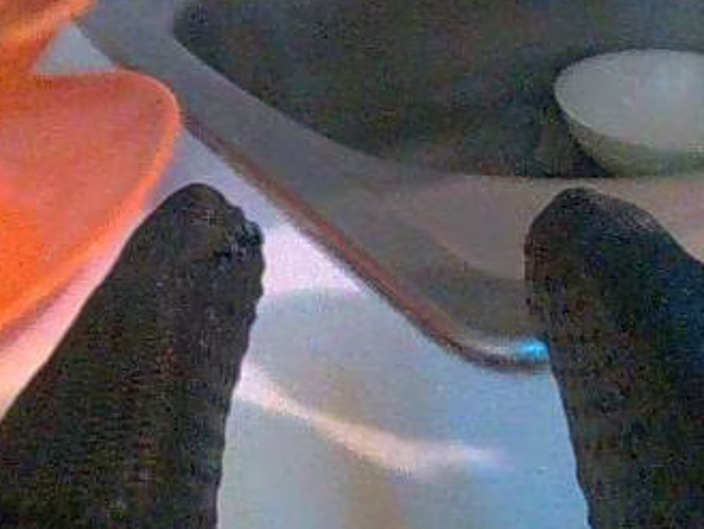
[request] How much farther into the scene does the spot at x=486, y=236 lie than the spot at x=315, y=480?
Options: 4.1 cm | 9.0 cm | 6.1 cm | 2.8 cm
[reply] 6.1 cm
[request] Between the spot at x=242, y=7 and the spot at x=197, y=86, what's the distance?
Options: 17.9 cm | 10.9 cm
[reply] 17.9 cm
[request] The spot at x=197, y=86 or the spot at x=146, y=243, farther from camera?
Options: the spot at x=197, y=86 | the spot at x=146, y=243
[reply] the spot at x=197, y=86
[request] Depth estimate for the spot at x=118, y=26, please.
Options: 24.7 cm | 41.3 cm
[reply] 41.3 cm
